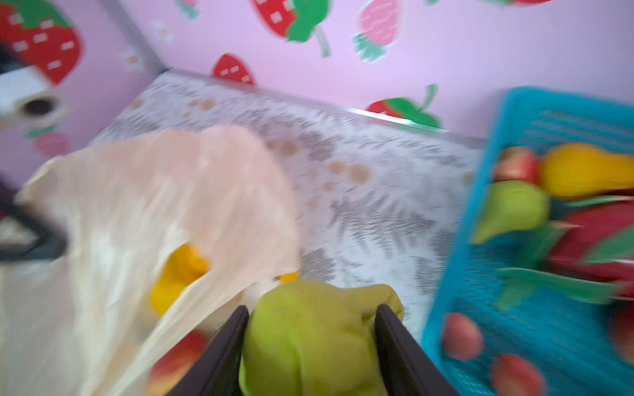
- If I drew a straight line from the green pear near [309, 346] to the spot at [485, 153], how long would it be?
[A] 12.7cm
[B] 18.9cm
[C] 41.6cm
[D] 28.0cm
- [D] 28.0cm
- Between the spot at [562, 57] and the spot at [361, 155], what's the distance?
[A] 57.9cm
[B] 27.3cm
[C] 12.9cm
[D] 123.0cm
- [B] 27.3cm
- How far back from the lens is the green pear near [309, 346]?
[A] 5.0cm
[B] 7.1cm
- [B] 7.1cm
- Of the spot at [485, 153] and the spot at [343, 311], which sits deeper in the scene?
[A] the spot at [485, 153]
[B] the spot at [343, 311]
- [A] the spot at [485, 153]
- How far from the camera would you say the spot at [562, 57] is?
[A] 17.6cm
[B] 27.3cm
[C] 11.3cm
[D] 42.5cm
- [B] 27.3cm
